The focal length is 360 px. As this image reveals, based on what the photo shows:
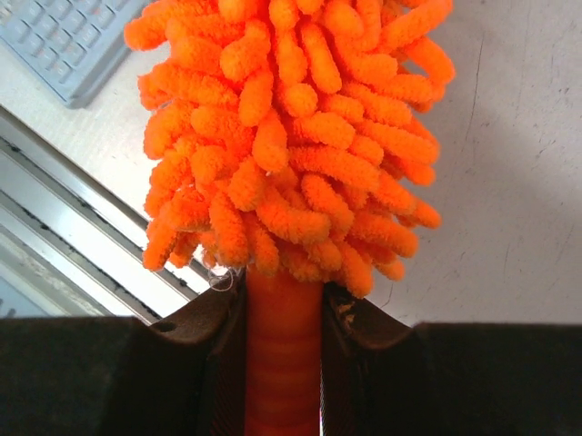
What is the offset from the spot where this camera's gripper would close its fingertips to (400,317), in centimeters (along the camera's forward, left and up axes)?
(6.6, -6.8, -4.0)

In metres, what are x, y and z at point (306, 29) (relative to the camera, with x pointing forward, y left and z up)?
(0.093, -0.004, 0.050)

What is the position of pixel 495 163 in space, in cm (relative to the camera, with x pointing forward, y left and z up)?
(19.8, -11.3, 3.3)

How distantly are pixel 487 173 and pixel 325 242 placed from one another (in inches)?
5.75

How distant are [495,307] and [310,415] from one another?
14.9 cm

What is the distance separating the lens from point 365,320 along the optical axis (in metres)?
0.08

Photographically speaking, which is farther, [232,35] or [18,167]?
[18,167]

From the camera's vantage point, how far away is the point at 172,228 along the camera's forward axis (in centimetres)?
9.4

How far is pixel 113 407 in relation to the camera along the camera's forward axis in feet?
0.12

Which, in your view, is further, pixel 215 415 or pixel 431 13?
pixel 431 13

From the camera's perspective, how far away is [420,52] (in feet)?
0.34

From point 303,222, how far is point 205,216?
0.084 ft

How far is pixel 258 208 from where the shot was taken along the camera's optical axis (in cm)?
9.2

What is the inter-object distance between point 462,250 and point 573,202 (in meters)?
0.06

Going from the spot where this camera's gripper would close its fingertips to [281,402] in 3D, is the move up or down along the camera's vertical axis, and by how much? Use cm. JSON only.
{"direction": "down", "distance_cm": 3.8}

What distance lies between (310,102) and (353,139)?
16mm

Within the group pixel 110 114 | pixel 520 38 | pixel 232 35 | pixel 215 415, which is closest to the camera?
pixel 215 415

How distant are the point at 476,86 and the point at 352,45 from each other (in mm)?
133

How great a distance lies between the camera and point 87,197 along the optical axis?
22.7 cm

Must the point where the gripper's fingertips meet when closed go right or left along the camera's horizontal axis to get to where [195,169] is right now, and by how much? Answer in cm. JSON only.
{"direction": "left", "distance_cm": 2.1}

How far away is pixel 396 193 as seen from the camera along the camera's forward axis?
104 mm

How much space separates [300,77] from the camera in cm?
9.1

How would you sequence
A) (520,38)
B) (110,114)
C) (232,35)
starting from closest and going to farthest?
(232,35)
(520,38)
(110,114)

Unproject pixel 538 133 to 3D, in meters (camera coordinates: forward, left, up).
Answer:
(0.193, -0.135, 0.048)

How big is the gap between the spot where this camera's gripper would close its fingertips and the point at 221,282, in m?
0.04

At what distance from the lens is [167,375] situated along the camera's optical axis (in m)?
0.05

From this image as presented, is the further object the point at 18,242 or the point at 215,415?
the point at 18,242
